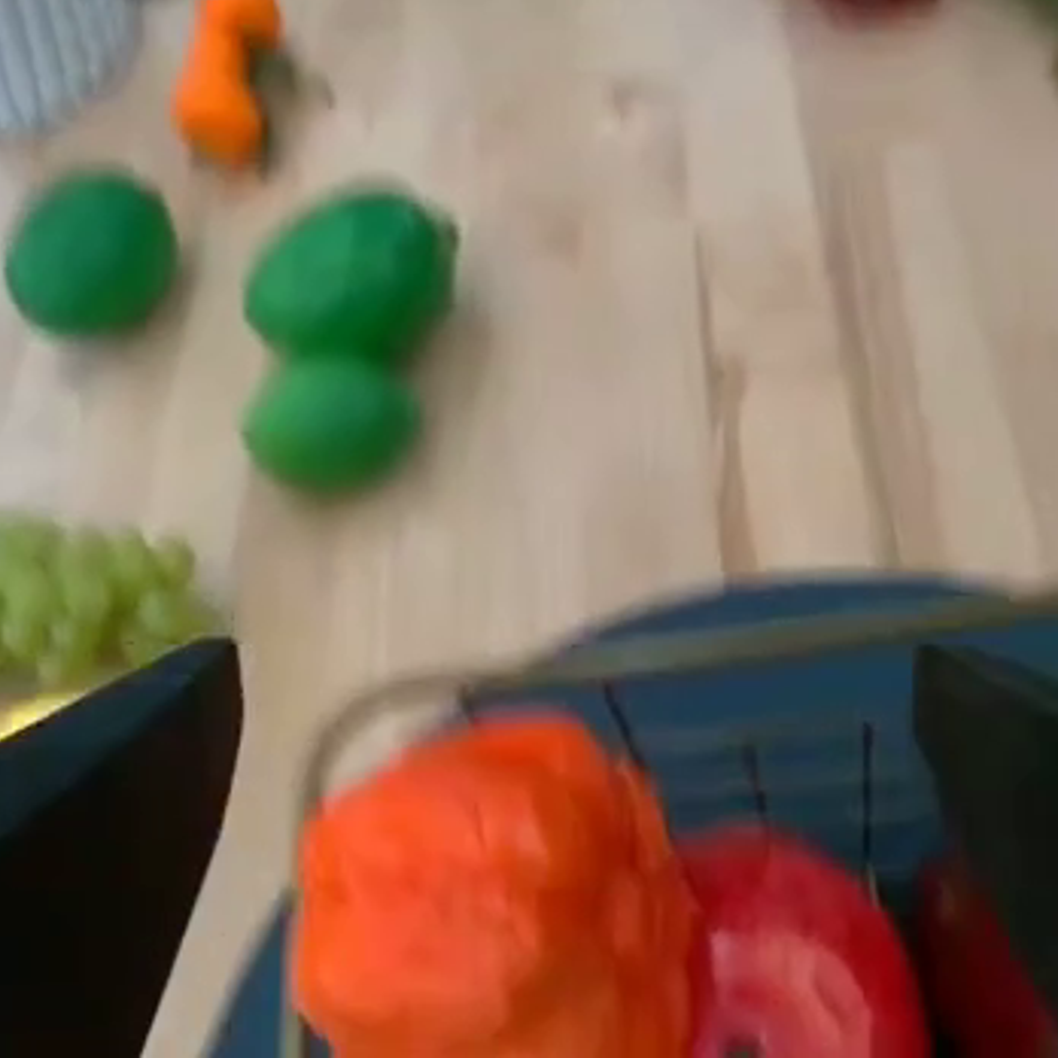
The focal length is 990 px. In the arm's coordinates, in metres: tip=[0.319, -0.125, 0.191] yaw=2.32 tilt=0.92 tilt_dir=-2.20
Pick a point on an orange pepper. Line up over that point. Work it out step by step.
Orange pepper: pixel (490, 889)
Going straight down, the gripper lands at: (654, 856)
Offset right in the picture ≈ -0.024 m
Offset up in the picture ≈ -0.009 m
Picture right, in the arm's axes = (cos(yaw), sin(yaw)) = (cos(2.32), sin(2.32)) = (-0.681, 0.732)
Picture up, in the arm's axes = (-sin(yaw), cos(yaw)) = (-0.732, -0.681)
Move = offset right × picture right + offset up × picture up = -0.024 × (-0.681, 0.732) + (-0.009) × (-0.732, -0.681) = (0.023, -0.011) m
Target = tip + move = (0.319, -0.125) + (0.023, -0.011) = (0.342, -0.136) m
Distance to move = √(0.023² + (-0.011)²) = 0.025 m
Lined up before the move (within 0.02 m)? 0.025 ≥ 0.02, so no
